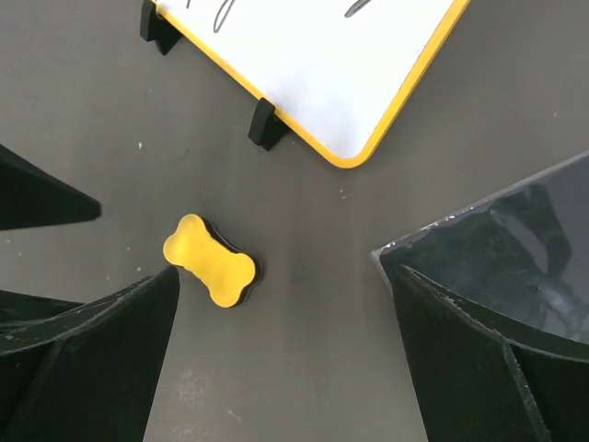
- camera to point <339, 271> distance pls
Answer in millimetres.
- 240mm
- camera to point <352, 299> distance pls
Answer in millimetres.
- 233mm
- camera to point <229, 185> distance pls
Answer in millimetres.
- 276mm
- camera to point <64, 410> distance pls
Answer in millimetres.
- 75mm
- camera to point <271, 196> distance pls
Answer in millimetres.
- 265mm
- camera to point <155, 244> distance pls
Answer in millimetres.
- 283mm
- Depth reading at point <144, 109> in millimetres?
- 317mm
